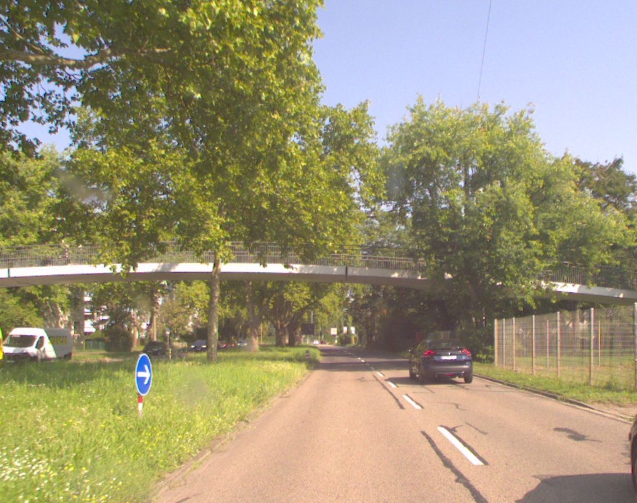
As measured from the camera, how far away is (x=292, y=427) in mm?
10465

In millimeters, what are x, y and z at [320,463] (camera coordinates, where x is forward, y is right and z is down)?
(7085, 33, 2589)

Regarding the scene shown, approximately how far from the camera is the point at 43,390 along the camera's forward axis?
10946 mm

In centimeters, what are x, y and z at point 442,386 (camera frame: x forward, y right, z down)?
(1814, 394, 422)

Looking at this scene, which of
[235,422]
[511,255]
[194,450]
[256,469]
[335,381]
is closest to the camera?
[256,469]

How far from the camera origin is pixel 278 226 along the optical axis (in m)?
26.6

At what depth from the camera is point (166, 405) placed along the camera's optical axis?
1033 centimetres

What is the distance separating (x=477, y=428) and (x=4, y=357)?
15.4 meters

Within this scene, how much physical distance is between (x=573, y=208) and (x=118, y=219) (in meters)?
18.8

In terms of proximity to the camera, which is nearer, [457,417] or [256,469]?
[256,469]

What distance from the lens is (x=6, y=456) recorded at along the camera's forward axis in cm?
563

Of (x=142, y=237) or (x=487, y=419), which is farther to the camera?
(x=142, y=237)

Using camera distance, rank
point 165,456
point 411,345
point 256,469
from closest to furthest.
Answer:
point 165,456 < point 256,469 < point 411,345

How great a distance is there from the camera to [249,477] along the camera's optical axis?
6.40 metres

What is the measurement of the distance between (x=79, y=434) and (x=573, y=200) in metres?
24.2

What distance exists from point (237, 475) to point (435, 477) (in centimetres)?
228

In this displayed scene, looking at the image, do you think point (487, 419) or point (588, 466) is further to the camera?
point (487, 419)

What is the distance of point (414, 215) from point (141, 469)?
25.3 meters

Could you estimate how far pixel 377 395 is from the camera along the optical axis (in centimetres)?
1625

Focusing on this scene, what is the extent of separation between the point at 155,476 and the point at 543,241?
2384cm

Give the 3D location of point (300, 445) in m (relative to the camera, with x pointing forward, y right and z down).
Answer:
(8.63, -0.26, 2.87)

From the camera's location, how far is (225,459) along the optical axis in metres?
7.63

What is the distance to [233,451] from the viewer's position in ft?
26.7
